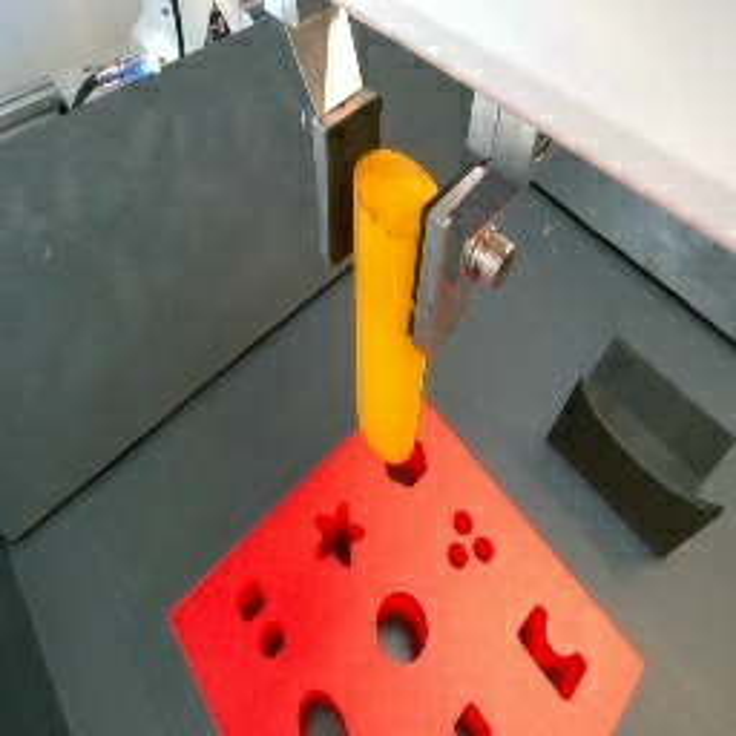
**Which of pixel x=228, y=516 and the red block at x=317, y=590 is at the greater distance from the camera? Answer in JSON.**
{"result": "pixel x=228, y=516"}

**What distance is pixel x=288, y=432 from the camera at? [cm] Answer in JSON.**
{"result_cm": 42.3}

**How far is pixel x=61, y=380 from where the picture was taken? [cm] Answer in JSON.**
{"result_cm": 37.3}

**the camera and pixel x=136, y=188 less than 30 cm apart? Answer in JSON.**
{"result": false}

